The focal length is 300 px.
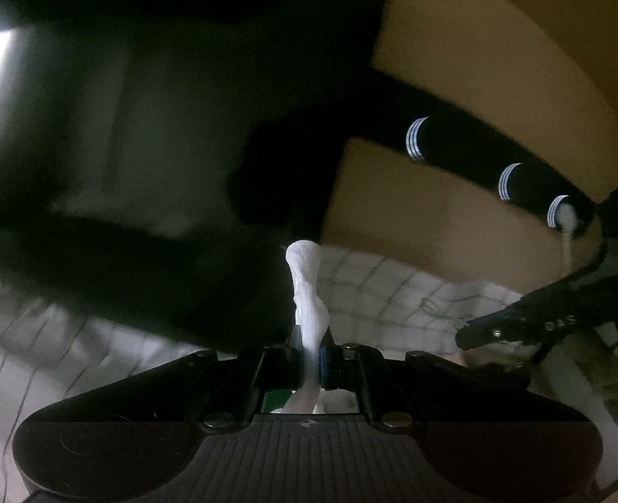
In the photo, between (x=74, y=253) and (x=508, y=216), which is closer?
(x=74, y=253)

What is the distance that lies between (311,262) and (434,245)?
12.46 inches

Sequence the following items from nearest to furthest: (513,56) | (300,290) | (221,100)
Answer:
(300,290) < (221,100) < (513,56)

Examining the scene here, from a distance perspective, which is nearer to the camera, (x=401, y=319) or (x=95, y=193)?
(x=95, y=193)

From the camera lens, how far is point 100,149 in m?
0.196

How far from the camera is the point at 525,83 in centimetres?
30.0

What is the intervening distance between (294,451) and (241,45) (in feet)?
0.827

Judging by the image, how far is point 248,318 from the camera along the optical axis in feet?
0.889

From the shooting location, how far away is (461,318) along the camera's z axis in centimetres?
44.9

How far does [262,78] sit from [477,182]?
31.3 centimetres

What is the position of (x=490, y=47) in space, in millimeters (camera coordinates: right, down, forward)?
(249, -282, 284)

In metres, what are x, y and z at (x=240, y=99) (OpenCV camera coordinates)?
(-0.052, -0.117, 0.207)

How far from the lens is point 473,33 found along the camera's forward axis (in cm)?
27.8

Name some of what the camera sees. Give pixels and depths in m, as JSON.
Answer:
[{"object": "white glove", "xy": [306, 290], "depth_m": 0.136}]

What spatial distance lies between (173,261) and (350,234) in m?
0.229

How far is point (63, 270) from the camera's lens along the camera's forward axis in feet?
0.769

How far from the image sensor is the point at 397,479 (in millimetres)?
39

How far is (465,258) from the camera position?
418 millimetres
